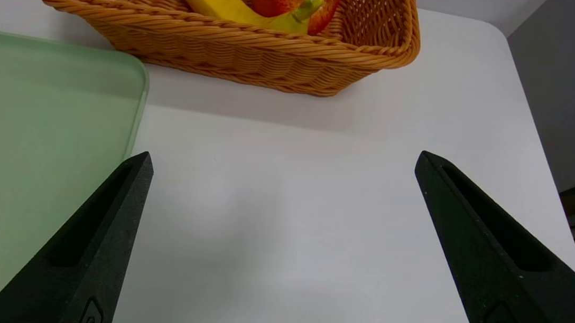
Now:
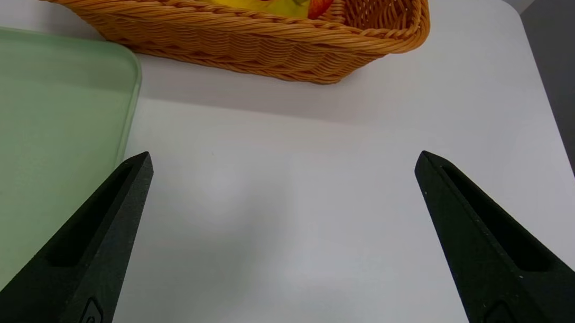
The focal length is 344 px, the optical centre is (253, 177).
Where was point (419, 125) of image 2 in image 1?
[411, 137]
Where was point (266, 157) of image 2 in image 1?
[265, 163]
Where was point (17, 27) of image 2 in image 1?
[32, 35]
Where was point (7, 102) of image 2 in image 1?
[20, 105]
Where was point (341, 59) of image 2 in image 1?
[338, 73]
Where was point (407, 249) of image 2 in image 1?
[398, 254]
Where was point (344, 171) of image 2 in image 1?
[339, 178]
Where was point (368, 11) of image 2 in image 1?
[363, 30]
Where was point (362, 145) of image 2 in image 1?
[356, 155]
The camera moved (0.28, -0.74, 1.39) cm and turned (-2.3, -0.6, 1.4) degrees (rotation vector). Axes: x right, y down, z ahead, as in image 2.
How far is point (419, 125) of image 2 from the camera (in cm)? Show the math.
Same point in image 1: (411, 137)
Lens distortion: small
Corrected for the turn = (411, 137) rotated by (2.3, 0.6, -1.4) degrees = (415, 119)
Parallax in y = 119 − 125 = -6 px, too small to triangulate
Estimated depth ≈ 32.1 cm
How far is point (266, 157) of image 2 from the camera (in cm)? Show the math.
Same point in image 1: (265, 163)
Lens distortion: small
Corrected for the turn = (265, 163) rotated by (2.3, 0.6, -1.4) degrees = (268, 149)
Parallax in y = 149 − 157 = -8 px, too small to triangulate
Estimated depth ≈ 28.7 cm
